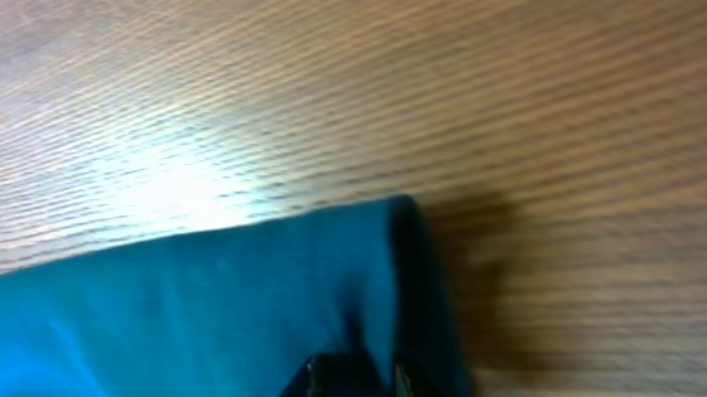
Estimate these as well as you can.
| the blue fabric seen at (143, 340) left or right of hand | Left |
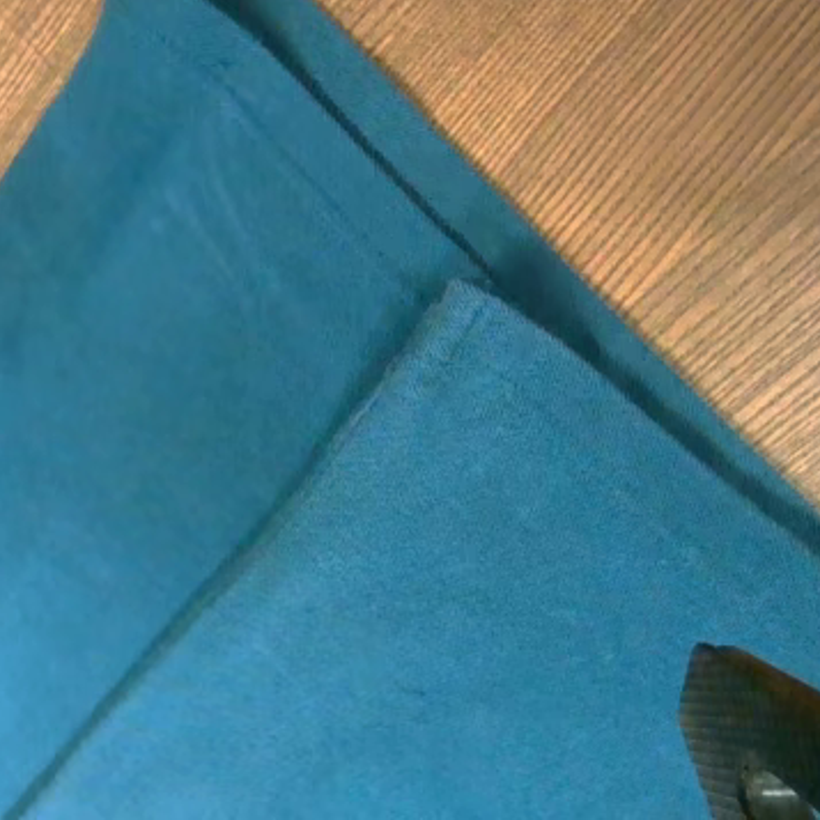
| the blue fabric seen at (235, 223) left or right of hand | Left |
